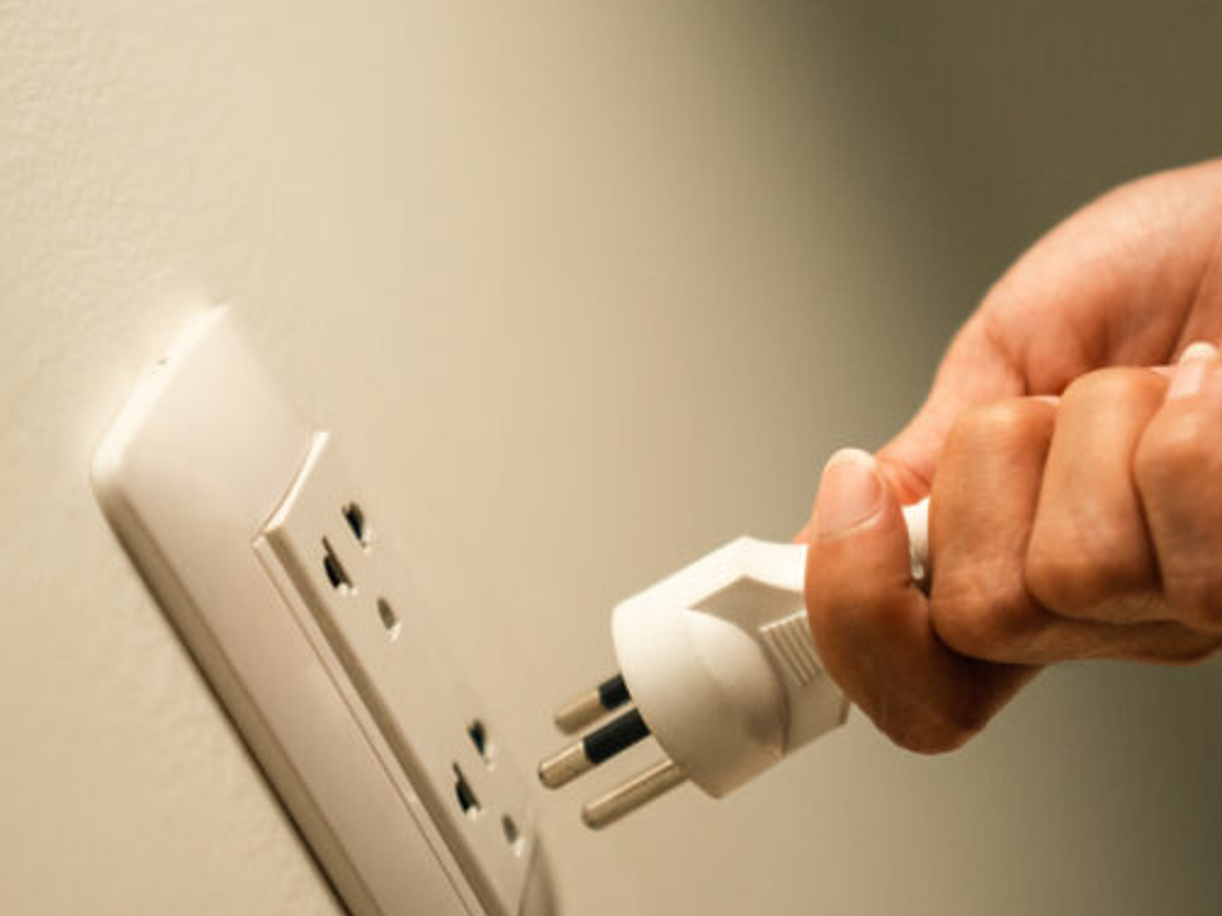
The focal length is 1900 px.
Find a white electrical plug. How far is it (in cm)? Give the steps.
Location: (710, 676)
Opposite edges: (552, 786), (924, 504)
Apparent size = sqrt((924 - 552)^2 + (786 - 504)^2) = 467 px
Physical size: about 6.2 cm
Distance from the camera = focal length * physical size / apparent size = 1900 * 6.2 / 467 = 25.2 cm
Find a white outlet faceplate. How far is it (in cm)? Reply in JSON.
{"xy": [346, 700], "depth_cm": 24.0}
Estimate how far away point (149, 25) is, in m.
0.242
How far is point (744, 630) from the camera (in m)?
0.251
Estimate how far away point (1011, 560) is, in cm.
24.9
